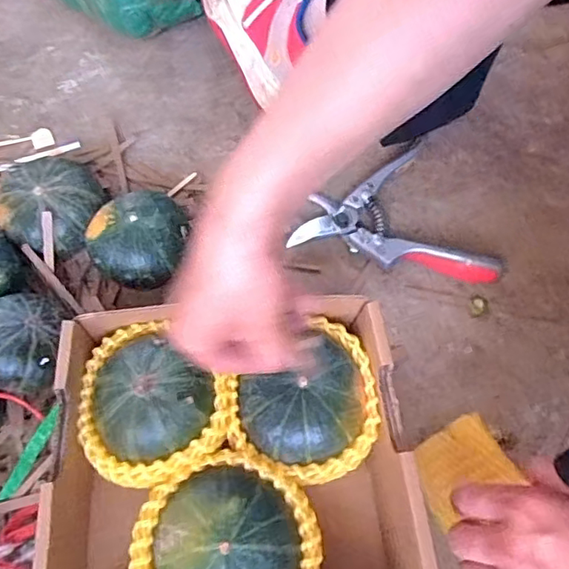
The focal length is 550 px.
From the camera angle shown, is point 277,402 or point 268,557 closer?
point 268,557

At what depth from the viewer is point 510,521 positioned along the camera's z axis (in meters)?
0.30

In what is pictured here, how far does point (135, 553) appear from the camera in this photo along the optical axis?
33.5 centimetres

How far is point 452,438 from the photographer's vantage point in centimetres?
41.2

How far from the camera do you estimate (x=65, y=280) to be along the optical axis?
471 mm

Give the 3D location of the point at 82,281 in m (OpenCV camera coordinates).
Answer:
(-0.174, -0.002, 0.470)

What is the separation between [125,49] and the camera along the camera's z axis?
0.62m

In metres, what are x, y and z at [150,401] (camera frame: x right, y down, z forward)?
(-0.086, 0.075, 0.354)

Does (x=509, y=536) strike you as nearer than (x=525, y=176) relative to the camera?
Yes

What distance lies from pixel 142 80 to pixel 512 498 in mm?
528

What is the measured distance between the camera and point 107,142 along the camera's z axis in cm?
54.7

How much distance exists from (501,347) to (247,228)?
0.29 m

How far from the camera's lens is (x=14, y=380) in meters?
0.39

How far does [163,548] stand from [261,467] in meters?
0.07

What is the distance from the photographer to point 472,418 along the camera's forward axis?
416 mm

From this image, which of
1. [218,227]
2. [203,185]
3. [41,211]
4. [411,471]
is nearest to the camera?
[218,227]

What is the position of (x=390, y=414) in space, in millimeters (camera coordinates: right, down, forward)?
(72, 88, 380)

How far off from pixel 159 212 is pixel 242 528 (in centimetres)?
24.8

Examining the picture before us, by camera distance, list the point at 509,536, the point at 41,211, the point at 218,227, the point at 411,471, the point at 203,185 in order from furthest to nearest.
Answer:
the point at 203,185
the point at 41,211
the point at 411,471
the point at 509,536
the point at 218,227

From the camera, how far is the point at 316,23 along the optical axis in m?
0.48

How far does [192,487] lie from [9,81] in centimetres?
49.3

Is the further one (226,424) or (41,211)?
(41,211)

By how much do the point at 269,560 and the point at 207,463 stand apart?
6.9 cm
